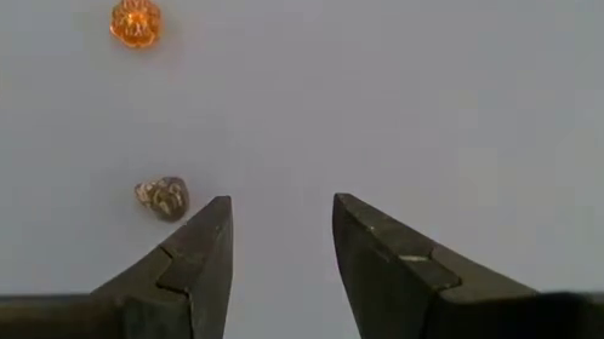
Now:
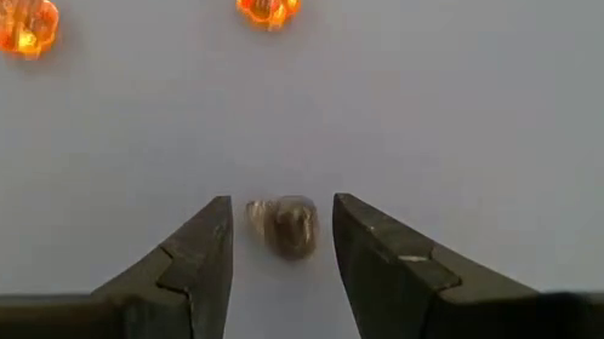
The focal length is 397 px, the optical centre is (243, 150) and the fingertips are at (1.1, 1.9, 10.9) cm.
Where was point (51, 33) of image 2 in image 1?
out of view
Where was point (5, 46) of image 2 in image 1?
out of view
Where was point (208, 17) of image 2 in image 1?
[90, 44]
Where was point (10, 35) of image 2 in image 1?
out of view
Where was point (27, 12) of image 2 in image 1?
out of view
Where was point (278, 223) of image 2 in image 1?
[158, 198]
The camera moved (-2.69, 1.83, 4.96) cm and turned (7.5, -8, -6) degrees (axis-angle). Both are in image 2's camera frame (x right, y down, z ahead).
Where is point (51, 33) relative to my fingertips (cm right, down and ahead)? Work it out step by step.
Match in image 1: out of view, so can't triangulate
Depth ≈ 12.9 cm
Right of the camera = (x − centre x) × depth / focal length = (51 − 243) × 12.9 / 397 = -6.2 cm
Down from the camera = (y − centre y) × depth / focal length = (33 − 150) × 12.9 / 397 = -3.8 cm
From the fingertips = (right, down, depth) − fingertips = (-6.2, -3.8, 12.9) − (1.1, 1.9, 10.9) = (-7.3, -5.7, 2.0) cm
Between the fingers? no
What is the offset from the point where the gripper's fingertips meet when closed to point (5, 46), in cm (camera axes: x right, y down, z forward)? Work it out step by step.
Match in image 1: out of view, so can't triangulate
Depth ≈ 12.6 cm
Right of the camera = (x − centre x) × depth / focal length = (5 − 243) × 12.6 / 397 = -7.6 cm
Down from the camera = (y − centre y) × depth / focal length = (46 − 150) × 12.6 / 397 = -3.3 cm
From the fingertips = (right, down, depth) − fingertips = (-7.6, -3.3, 12.6) − (1.1, 1.9, 10.9) = (-8.7, -5.2, 1.7) cm
Between the fingers? no
